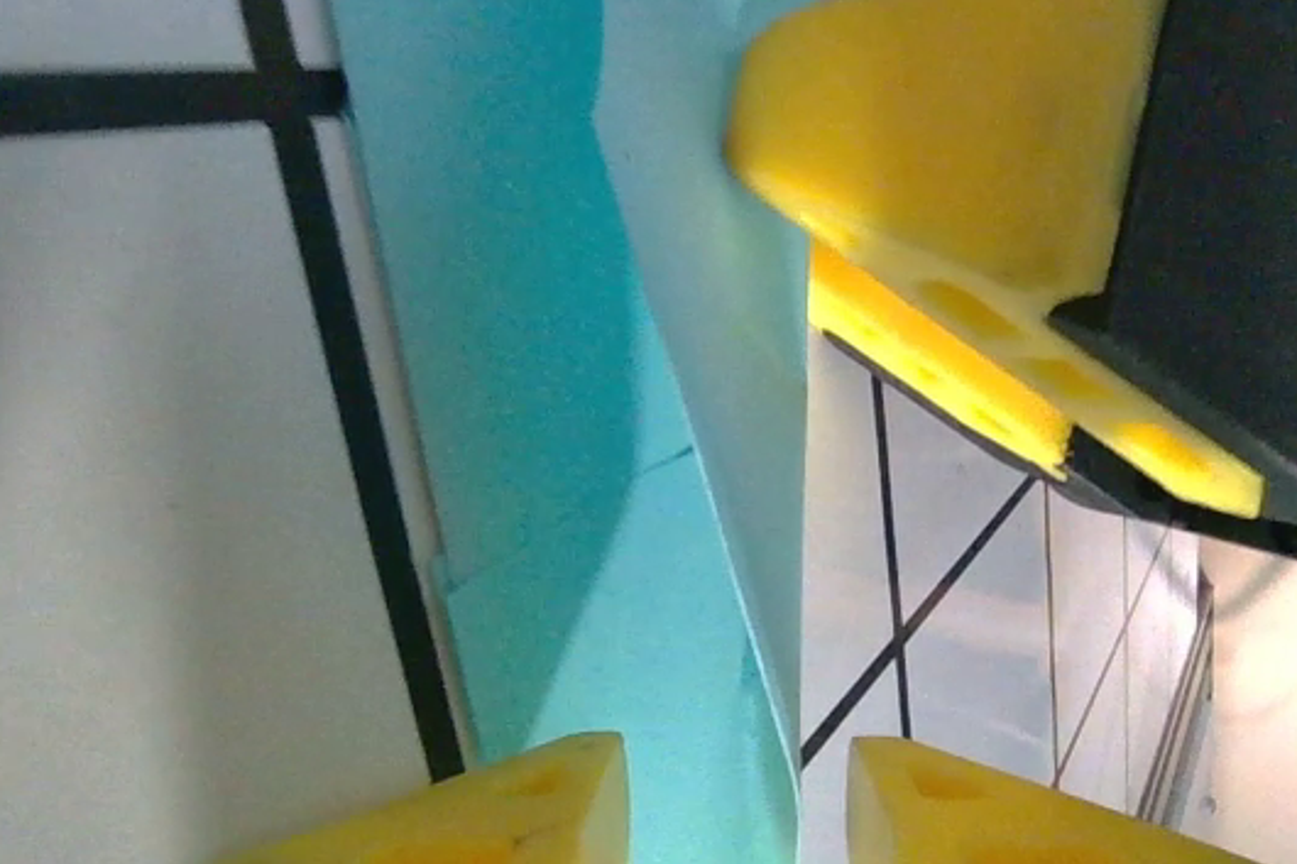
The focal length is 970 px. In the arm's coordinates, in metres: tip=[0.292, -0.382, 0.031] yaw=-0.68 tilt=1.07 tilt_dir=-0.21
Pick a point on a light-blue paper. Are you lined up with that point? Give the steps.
Light-blue paper: pixel (551, 1)
Spot straight below the gripper: (572, 741)
Offset right in the picture: about -0.005 m
Offset up in the picture: about 0.076 m
Picture right, in the arm's axes = (cos(yaw), sin(yaw)) = (cos(-0.68), sin(-0.68)) = (0.778, -0.629)
Picture up, in the arm's axes = (-sin(yaw), cos(yaw)) = (0.629, 0.778)
Move = offset right * picture right + offset up * picture up = -0.005 * (0.778, -0.629) + 0.076 * (0.629, 0.778) = (0.044, 0.062) m
Goal = tip + move = (0.292, -0.382) + (0.044, 0.062) = (0.336, -0.320) m
Distance to move = sqrt(0.044^2 + 0.062^2) = 0.076 m
Lined up (within 0.02 m)? 0.076 >= 0.02, so no
